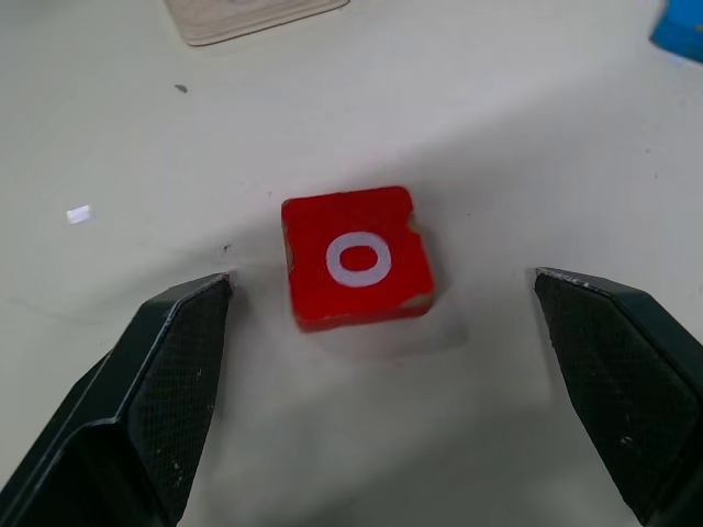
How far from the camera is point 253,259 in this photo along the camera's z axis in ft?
0.362

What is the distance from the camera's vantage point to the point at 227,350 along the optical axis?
10.0 centimetres

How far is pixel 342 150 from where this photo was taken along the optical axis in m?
0.126

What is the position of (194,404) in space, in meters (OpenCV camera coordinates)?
(-0.027, 0.025, 0.076)

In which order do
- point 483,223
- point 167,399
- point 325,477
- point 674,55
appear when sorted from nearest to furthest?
point 167,399, point 325,477, point 483,223, point 674,55

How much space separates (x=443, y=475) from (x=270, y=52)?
13.4cm

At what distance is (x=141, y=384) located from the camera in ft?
0.200

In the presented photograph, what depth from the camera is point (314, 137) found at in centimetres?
12.8

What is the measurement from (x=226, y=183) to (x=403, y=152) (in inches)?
2.01

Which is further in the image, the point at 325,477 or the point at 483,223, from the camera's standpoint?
the point at 483,223

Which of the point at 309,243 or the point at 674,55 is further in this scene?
the point at 674,55

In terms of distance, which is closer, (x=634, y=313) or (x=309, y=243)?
(x=634, y=313)

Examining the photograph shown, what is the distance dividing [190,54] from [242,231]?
72 millimetres

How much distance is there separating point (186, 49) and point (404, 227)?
10.2 centimetres

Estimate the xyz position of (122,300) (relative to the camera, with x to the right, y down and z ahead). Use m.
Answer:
(-0.055, 0.009, 0.105)

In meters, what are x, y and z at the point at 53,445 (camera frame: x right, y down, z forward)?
(-0.037, 0.023, 0.054)

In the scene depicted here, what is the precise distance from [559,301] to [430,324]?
0.095ft

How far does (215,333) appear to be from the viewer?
3.41 inches

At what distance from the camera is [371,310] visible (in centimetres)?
9.3

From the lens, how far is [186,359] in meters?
0.074

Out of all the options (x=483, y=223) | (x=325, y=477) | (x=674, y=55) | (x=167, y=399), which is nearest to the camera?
(x=167, y=399)

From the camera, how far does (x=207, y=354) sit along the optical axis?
0.269 ft

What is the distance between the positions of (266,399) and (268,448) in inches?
0.40
